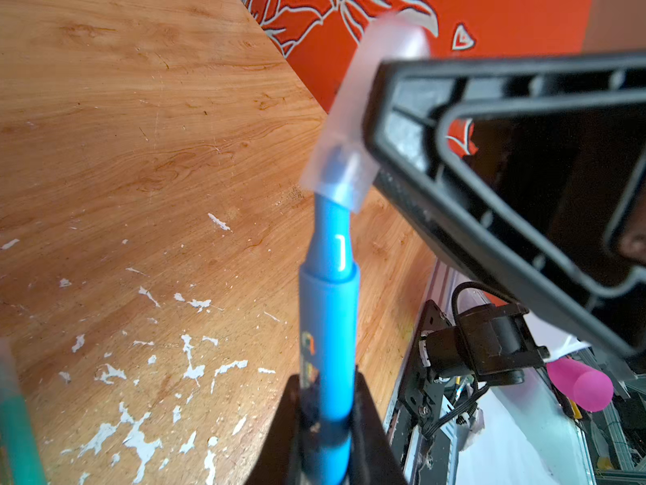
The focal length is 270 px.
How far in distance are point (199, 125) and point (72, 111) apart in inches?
4.99

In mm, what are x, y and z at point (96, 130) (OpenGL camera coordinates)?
(-227, 105, -265)

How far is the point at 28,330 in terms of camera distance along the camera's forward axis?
7.15 inches

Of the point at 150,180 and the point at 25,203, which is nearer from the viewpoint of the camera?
the point at 25,203

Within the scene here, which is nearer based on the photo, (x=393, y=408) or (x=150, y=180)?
(x=150, y=180)

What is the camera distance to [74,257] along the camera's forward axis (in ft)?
0.70

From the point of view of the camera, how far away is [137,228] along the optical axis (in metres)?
0.25

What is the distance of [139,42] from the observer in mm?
348

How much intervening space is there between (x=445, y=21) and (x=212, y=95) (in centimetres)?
44.0

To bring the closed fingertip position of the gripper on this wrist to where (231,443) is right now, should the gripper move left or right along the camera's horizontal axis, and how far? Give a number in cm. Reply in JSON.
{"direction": "left", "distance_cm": 7.4}

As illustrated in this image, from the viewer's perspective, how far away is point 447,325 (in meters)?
0.50

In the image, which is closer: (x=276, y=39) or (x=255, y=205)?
(x=255, y=205)

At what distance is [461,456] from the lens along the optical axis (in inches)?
15.30

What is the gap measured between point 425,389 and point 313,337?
399mm

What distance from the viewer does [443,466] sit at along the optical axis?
1.179 feet

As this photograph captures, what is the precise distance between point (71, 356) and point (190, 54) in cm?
40.1

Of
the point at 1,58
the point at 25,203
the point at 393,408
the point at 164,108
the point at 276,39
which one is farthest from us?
the point at 276,39

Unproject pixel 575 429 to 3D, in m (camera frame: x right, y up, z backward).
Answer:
(0.598, -0.416, -0.666)

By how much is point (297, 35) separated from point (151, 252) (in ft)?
2.00

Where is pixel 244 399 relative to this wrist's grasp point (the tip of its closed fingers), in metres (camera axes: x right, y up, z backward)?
(-0.070, -0.084, -0.150)

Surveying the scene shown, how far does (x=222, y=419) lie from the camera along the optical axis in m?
0.23

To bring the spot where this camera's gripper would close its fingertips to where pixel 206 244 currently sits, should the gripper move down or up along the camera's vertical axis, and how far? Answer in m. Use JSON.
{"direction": "up", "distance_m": 0.046}

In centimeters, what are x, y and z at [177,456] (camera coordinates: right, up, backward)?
(-10.8, -14.7, -20.3)

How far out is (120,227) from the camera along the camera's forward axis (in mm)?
242

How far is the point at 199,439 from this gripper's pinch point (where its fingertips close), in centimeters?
18.0

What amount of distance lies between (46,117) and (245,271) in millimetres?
225

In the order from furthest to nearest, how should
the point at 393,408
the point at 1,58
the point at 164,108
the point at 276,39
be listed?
the point at 276,39
the point at 393,408
the point at 164,108
the point at 1,58
